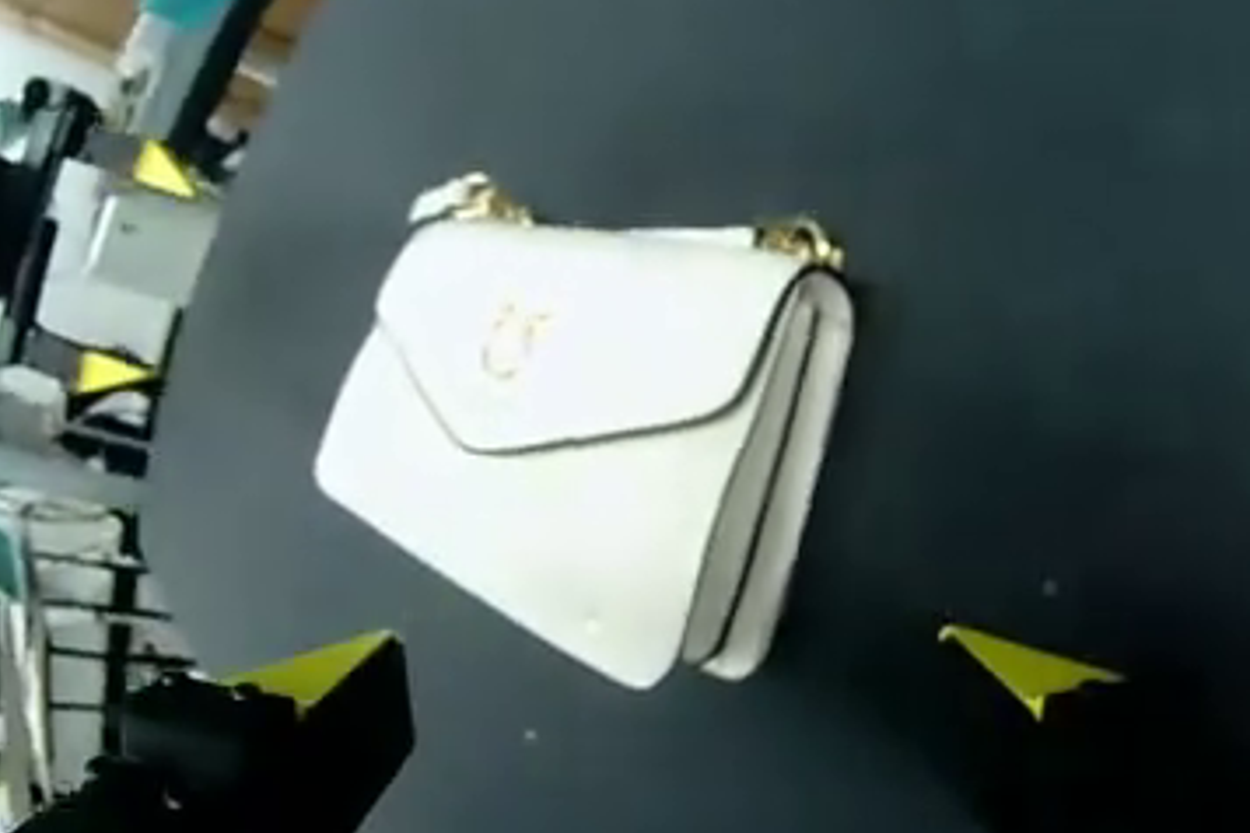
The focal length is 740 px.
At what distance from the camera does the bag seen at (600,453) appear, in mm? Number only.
219
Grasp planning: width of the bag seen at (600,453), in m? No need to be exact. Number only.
0.13
